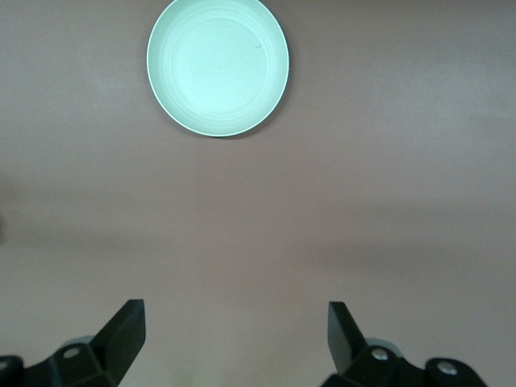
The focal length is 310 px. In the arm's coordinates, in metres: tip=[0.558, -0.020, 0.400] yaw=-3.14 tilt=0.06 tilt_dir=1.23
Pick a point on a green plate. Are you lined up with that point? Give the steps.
Green plate: at (218, 66)
Where the gripper would land: (256, 189)
Error right in the image ≈ -0.060 m
Error up in the image ≈ 0.209 m
Image right, in the arm's axes = (cos(yaw), sin(yaw)) = (cos(-3.14), sin(-3.14)) = (-1.000, -0.002)
Image up, in the arm's axes = (-sin(yaw), cos(yaw)) = (0.002, -1.000)
Move = error right * image right + error up * image up = -0.060 * (-1.000, -0.002) + 0.209 * (0.002, -1.000) = (0.060, -0.209) m
Goal = tip + move = (0.558, -0.020) + (0.060, -0.209) = (0.618, -0.229) m
Distance to move = sqrt(0.060^2 + (-0.209)^2) = 0.217 m
Lined up (within 0.02 m)? 0.217 >= 0.02, so no
